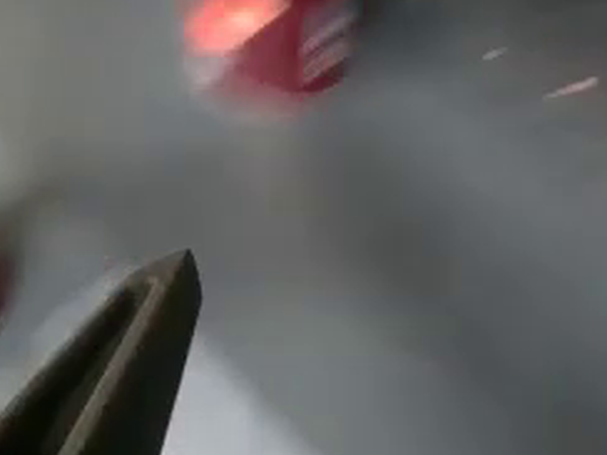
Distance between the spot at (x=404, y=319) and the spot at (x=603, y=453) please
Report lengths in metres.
0.095 m
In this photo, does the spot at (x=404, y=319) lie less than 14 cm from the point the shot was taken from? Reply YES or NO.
NO
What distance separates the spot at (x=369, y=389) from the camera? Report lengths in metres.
0.312 m
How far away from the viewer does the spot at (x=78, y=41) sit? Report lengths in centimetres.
40.4 cm
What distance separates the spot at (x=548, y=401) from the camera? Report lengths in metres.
0.304 m
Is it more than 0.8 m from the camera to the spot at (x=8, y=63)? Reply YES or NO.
NO
